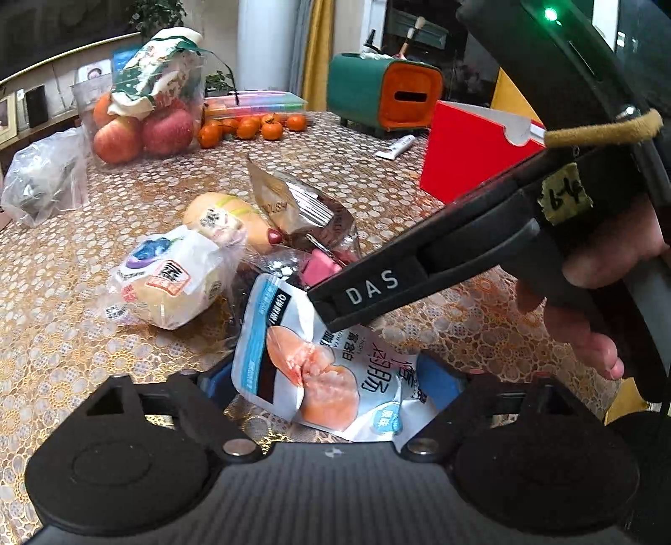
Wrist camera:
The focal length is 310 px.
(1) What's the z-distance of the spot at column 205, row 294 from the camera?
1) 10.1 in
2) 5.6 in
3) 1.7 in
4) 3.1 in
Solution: 2
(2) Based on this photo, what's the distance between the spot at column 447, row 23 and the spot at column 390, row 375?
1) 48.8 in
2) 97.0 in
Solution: 2
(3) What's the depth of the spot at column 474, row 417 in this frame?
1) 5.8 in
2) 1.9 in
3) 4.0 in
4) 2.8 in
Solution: 4
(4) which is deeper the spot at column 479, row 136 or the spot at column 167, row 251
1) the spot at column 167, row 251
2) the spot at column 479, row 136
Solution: 2
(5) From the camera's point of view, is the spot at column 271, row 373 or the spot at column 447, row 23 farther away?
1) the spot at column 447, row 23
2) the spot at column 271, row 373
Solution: 1
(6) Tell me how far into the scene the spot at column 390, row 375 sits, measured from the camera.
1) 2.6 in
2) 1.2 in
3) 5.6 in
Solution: 3
